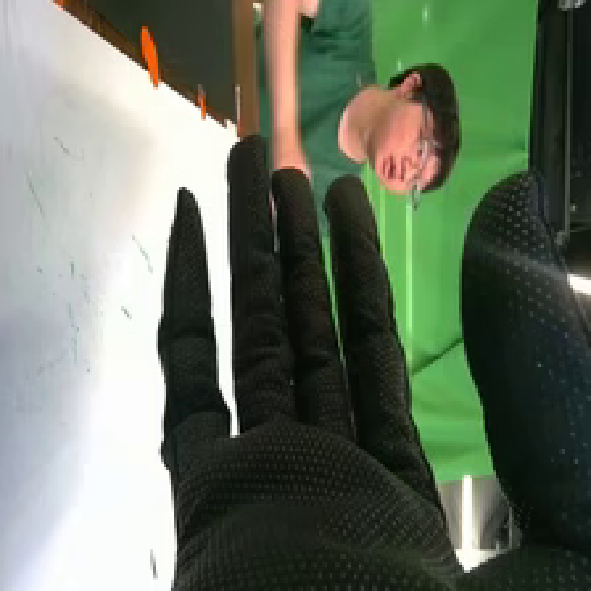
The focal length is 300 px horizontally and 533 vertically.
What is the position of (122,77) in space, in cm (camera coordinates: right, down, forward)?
(-10.7, -7.4, 18.1)

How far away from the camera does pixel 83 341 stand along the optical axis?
0.14m

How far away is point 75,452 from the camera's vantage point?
0.14 meters

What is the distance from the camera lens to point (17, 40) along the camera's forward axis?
0.12 meters

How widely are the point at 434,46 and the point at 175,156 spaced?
1.43 m

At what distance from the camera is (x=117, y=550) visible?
0.16 m

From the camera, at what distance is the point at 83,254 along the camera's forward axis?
0.15m

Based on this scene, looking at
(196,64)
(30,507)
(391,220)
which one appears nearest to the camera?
(30,507)

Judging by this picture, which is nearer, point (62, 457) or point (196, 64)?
point (62, 457)

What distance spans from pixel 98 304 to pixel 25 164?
0.161 ft

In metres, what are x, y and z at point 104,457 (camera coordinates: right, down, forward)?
(-0.103, 0.049, 0.156)

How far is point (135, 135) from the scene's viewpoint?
7.52 inches

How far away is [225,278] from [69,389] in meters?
0.21

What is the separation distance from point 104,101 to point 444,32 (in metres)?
1.52

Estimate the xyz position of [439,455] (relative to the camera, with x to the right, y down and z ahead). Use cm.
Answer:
(76.2, 49.2, 160.1)

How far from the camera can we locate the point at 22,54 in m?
0.12

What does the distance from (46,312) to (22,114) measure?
4.6cm

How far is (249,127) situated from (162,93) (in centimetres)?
28.0

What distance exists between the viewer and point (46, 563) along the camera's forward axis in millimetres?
124

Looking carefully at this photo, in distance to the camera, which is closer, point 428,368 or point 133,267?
point 133,267

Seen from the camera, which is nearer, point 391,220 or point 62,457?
point 62,457

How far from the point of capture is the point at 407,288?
1466 millimetres

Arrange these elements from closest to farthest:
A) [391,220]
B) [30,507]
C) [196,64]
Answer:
[30,507]
[196,64]
[391,220]
